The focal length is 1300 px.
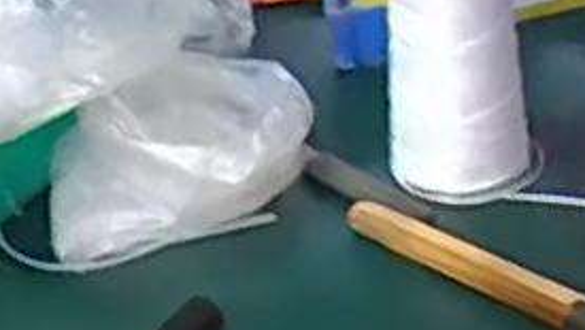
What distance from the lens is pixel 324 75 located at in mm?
1096

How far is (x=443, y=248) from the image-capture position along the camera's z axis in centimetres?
79.4

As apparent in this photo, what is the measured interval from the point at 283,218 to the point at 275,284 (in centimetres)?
5.9

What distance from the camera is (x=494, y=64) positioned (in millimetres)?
857

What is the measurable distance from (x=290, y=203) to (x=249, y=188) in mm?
71

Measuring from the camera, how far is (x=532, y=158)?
0.937 m

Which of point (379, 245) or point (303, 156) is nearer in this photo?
point (379, 245)

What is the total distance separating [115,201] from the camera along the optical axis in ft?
2.862

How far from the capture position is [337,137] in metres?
1.114

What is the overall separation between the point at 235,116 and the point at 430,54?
18.2 cm

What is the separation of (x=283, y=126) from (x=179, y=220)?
9.4 centimetres

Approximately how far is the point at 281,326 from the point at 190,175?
4.57 inches

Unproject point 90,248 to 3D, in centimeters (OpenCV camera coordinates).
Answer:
(-13.6, 5.6, 87.5)

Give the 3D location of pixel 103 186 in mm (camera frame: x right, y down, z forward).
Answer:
(-127, 14, 875)

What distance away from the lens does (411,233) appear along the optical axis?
813 mm

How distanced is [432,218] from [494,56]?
0.376 ft

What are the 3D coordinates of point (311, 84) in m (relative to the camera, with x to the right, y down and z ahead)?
(0.016, -0.069, 1.106)

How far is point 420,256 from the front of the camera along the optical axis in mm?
809

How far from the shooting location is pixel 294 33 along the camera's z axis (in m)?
1.118
